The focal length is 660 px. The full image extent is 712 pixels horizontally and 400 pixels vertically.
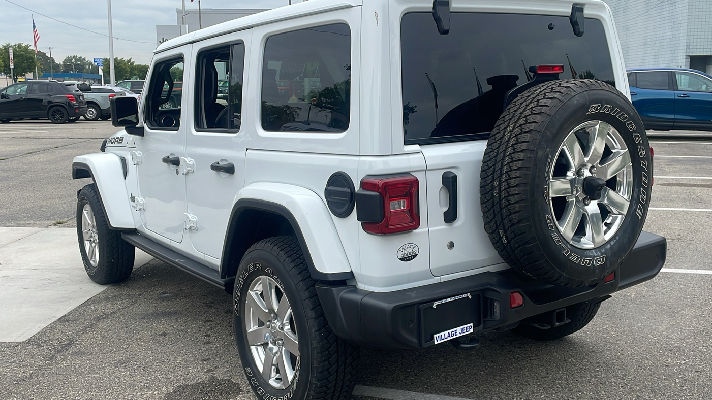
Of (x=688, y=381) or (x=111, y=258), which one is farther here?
(x=111, y=258)

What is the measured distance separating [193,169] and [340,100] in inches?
55.1

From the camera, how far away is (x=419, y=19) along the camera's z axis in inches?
112

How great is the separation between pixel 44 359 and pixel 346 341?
7.14 feet

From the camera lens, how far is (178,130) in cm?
417

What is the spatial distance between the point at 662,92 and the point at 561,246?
48.1ft

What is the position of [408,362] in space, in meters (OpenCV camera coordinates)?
(0.31, 0.95, 3.83)

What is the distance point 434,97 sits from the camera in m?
2.87

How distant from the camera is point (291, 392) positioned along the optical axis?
304 centimetres

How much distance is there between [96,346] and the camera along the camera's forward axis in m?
4.18

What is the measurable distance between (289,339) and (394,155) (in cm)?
101

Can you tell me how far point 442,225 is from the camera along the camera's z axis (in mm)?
2839

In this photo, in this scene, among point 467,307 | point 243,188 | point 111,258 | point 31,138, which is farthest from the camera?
point 31,138

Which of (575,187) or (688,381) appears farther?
(688,381)

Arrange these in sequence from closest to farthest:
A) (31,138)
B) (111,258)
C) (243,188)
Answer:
(243,188) → (111,258) → (31,138)

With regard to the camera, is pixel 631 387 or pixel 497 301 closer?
pixel 497 301

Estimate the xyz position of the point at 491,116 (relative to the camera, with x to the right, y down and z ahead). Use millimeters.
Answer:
(625, -387, 3038)

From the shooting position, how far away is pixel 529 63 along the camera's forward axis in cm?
317

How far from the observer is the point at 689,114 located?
50.7 ft

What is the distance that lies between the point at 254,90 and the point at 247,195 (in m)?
0.59

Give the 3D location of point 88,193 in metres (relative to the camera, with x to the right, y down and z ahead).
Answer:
(-2.18, -0.06, 5.38)

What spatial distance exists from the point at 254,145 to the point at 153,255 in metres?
1.46

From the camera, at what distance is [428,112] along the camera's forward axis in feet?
9.34
